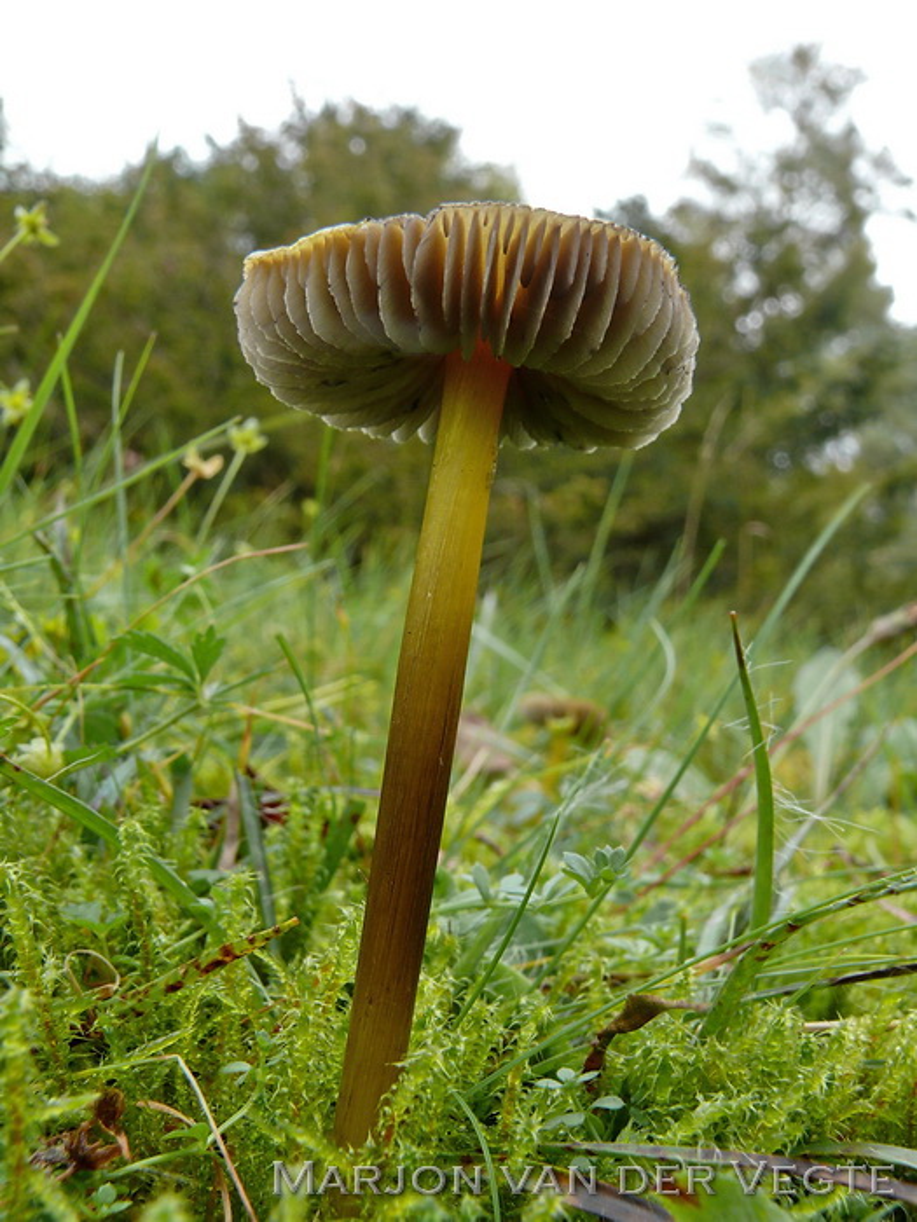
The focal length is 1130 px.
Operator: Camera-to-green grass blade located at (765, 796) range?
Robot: About 90 millimetres.
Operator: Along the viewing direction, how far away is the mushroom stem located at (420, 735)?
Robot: About 97 millimetres.
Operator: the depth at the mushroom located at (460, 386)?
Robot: It's 104 millimetres away.
